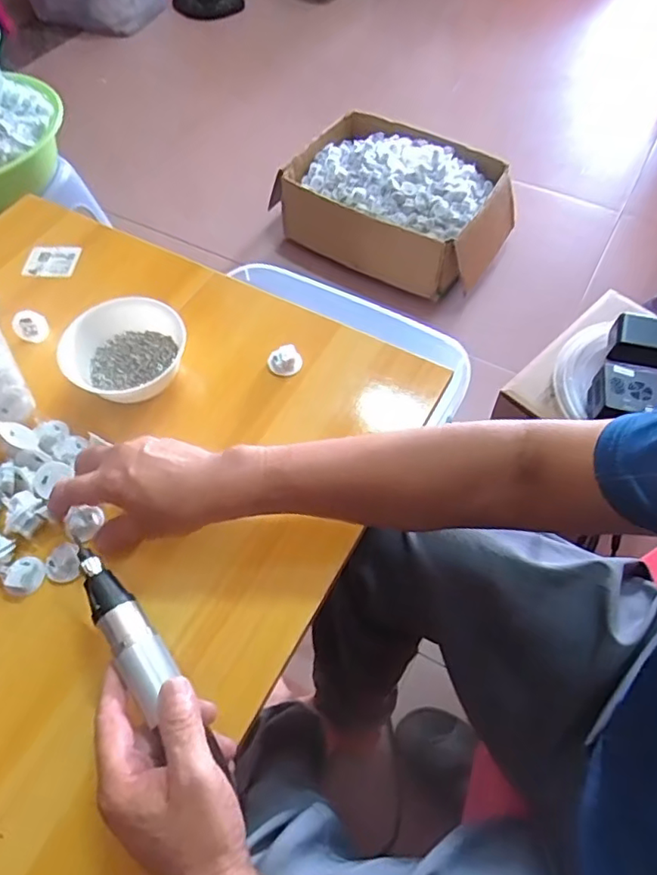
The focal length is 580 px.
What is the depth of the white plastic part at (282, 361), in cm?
59.0
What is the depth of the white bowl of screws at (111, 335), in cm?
57.1
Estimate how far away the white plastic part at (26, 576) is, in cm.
47.3
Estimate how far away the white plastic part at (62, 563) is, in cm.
48.1
